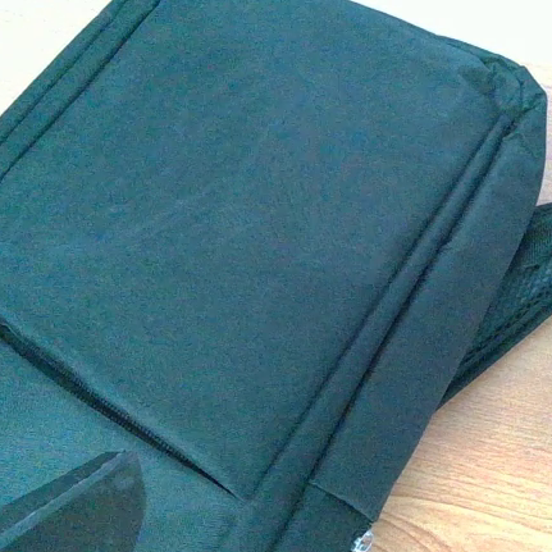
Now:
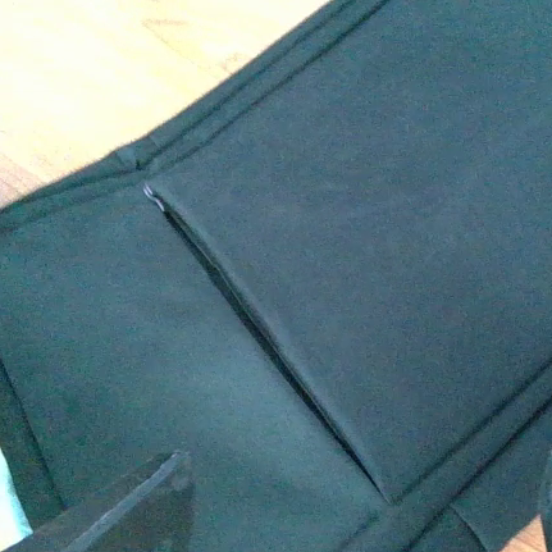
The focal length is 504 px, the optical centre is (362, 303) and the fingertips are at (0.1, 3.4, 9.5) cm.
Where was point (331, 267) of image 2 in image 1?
[125, 287]
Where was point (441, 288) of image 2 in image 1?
[241, 275]
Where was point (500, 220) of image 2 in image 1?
[284, 196]
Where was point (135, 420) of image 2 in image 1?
out of view
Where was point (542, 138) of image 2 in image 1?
[308, 113]
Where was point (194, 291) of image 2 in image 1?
out of view
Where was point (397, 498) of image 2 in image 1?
[251, 493]
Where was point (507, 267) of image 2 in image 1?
[303, 236]
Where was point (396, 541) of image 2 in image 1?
[261, 536]
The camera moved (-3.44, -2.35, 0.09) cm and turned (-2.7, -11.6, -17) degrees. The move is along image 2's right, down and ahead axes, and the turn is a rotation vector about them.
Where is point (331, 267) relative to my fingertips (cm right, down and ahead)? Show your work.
Same point in image 1: (125, 287)
Lens distortion: small
With the camera's turn undone = (125, 287) rotated by (2.7, 11.6, 17) degrees = (255, 215)
Disparity in x = 255 − 331 = -76 px
Pixels from centre = 255 − 362 = -107 px
Depth = (focal length × move right − pixels from centre × move ahead) ÷ disparity = (504 × (-3.44) − (-107) × 0.09) ÷ (-76) = (-1733.76 − (-9.63)) ÷ (-76) = -1724.13 ÷ (-76) = 22.7 cm
Right of the camera = (x − centre x) × depth ÷ focal length = (331 − 362) × 22.7 ÷ 504 = -1.4 cm
Down from the camera = (y − centre y) × depth ÷ focal length = (267 − 303) × 22.7 ÷ 504 = -1.6 cm
From the fingertips = (right, down, depth) − fingertips = (-1.4, -1.6, 22.7) − (0.1, 3.4, 9.5) = (-1.5, -5.0, 13.2) cm
Would the fingertips close on that exact spot? no
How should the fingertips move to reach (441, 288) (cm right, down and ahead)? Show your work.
Same point in image 1: (241, 275)
Lens distortion: small
With the camera's turn undone = (241, 275) rotated by (2.7, 11.6, 17) degrees = (360, 234)
Disparity in x = 360 − 441 = -81 px
Pixels from centre = 360 − 362 = -2 px
Depth = (focal length × move right − pixels from centre × move ahead) ÷ disparity = (504 × (-3.44) − (-2) × 0.09) ÷ (-81) = (-1733.76 − (-0.18)) ÷ (-81) = -1733.58 ÷ (-81) = 21.4 cm
Right of the camera = (x − centre x) × depth ÷ focal length = (441 − 362) × 21.4 ÷ 504 = 3.4 cm
Down from the camera = (y − centre y) × depth ÷ focal length = (288 − 303) × 21.4 ÷ 504 = -0.6 cm
From the fingertips = (right, down, depth) − fingertips = (3.4, -0.6, 21.4) − (0.1, 3.4, 9.5) = (3.3, -4.0, 11.9) cm
Would the fingertips close on that exact spot? no
